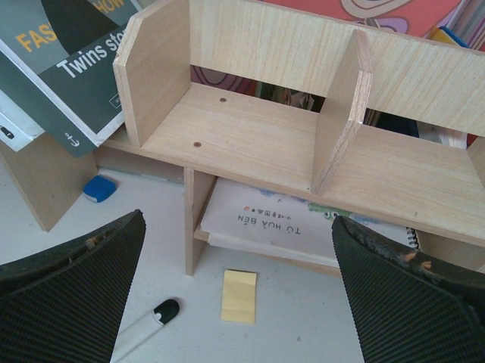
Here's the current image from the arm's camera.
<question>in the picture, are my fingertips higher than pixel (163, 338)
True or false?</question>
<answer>True.</answer>
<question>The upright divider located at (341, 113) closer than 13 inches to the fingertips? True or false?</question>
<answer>True</answer>
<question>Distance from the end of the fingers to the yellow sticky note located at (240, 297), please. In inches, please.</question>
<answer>13.7 inches from the fingertips.</answer>
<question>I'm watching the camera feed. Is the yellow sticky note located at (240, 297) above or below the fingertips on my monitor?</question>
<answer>In the picture, the yellow sticky note located at (240, 297) is below the fingertips.</answer>
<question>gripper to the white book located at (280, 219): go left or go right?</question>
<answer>The white book located at (280, 219)? right.</answer>
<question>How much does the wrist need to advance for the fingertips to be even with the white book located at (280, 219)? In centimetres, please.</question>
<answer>About 14.0 centimetres.</answer>
